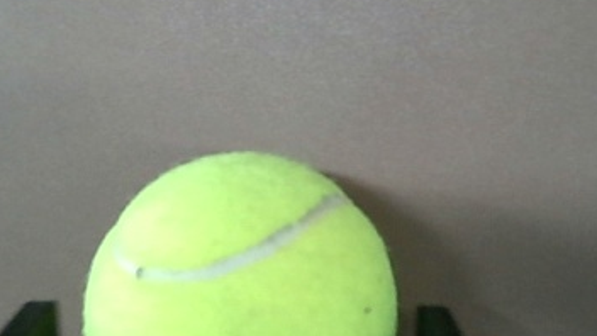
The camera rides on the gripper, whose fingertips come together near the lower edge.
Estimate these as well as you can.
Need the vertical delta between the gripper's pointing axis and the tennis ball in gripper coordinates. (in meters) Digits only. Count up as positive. 0.023
